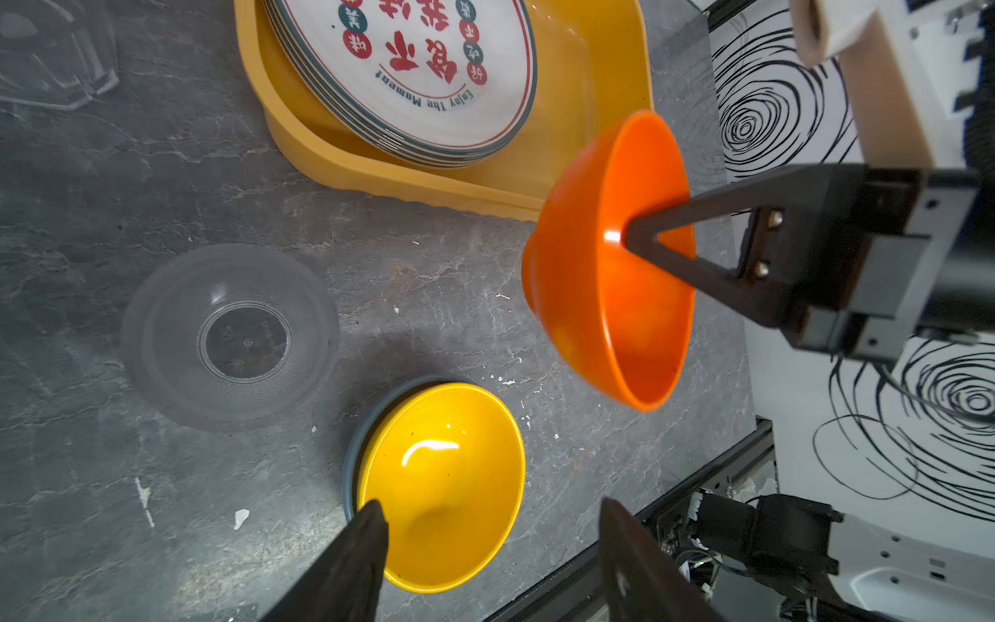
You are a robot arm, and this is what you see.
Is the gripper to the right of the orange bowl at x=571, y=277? no
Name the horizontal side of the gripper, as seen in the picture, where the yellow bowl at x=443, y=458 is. left
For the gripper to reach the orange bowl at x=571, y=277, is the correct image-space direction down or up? up
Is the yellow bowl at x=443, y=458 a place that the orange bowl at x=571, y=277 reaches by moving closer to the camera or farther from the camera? farther
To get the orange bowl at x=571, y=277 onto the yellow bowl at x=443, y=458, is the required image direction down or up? down
